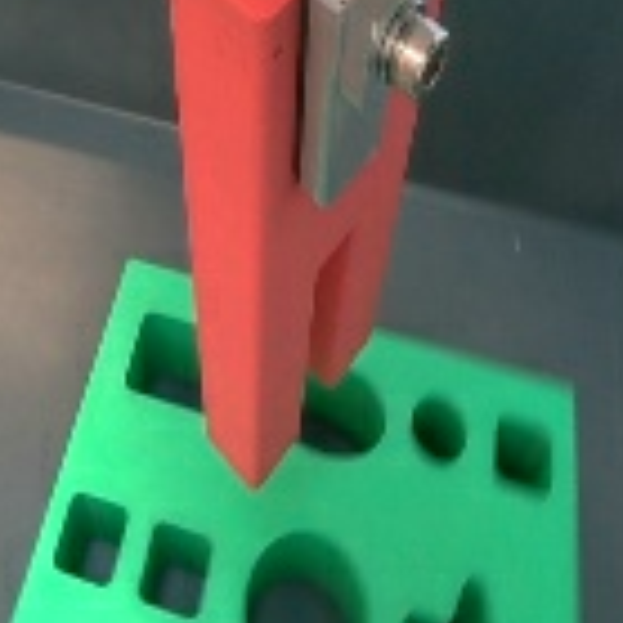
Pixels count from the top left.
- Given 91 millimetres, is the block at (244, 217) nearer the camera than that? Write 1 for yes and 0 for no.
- 0
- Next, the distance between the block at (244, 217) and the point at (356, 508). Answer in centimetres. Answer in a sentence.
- As the crow flies, the block at (244, 217) to the point at (356, 508) is 19.6 centimetres.
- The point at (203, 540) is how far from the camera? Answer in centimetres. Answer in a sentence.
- The depth of the point at (203, 540) is 31.1 centimetres.
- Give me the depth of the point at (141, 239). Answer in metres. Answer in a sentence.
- In camera coordinates, the point at (141, 239) has a depth of 0.424 metres.
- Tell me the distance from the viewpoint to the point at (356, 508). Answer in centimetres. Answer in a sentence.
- The point at (356, 508) has a depth from the camera of 31.9 centimetres.
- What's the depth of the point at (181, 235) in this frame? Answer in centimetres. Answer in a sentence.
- The distance from the camera to the point at (181, 235) is 42.9 centimetres.
